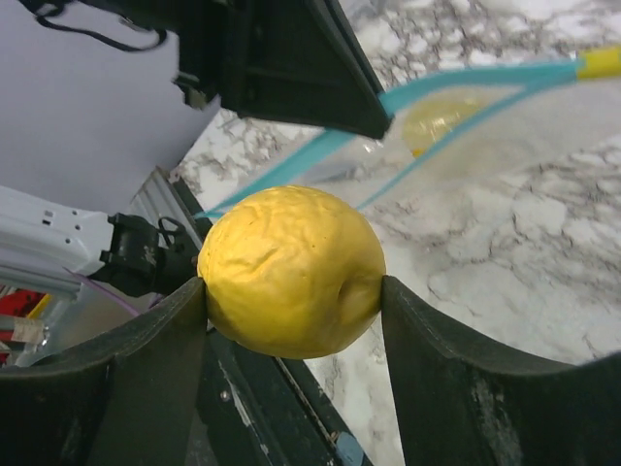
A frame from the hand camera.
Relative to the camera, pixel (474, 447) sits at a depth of 0.066 m.
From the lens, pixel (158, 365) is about 0.089 m away.
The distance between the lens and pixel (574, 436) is 0.043 m.
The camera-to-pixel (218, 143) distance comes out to 0.649 m.
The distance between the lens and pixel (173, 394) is 0.098 m.
